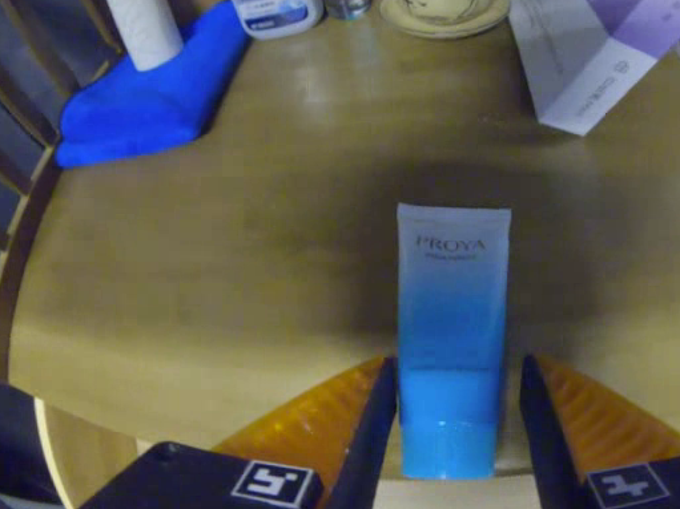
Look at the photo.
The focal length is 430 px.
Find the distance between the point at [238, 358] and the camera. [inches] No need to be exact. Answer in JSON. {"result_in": 7}
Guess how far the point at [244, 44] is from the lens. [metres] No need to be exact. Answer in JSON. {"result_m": 0.28}
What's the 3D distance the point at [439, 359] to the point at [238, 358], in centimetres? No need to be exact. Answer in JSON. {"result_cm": 9}
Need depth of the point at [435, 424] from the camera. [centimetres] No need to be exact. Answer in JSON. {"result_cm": 12}
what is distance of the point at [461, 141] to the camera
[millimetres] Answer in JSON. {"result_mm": 196}
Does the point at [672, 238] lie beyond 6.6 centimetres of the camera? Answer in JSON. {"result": true}
